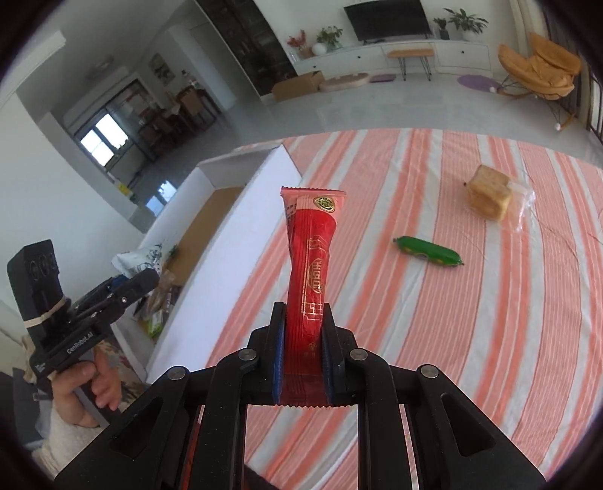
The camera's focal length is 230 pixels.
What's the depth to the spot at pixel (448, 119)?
Approximately 1185 millimetres.
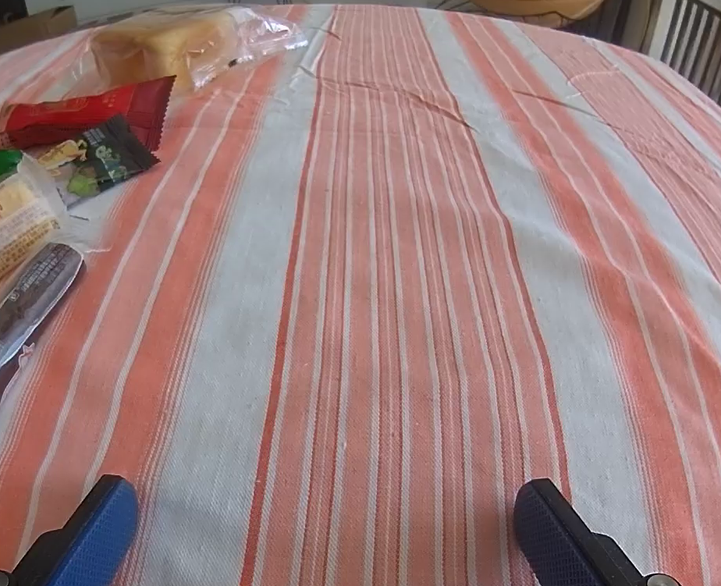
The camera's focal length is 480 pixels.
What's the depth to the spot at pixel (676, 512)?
Approximately 107 millimetres.
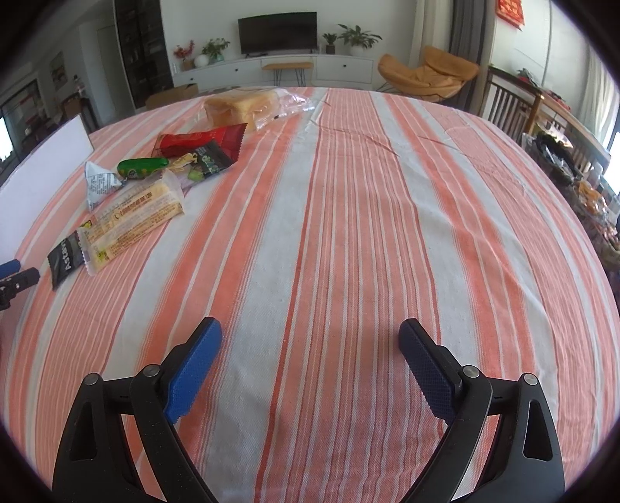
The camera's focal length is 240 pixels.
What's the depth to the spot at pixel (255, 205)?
Approximately 174 millimetres.
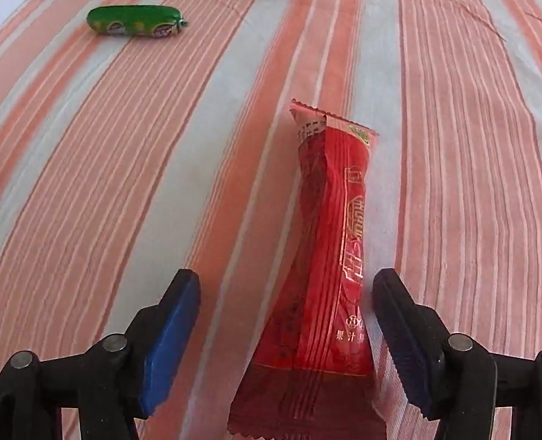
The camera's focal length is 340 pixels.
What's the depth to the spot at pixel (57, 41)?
Approximately 230 millimetres.
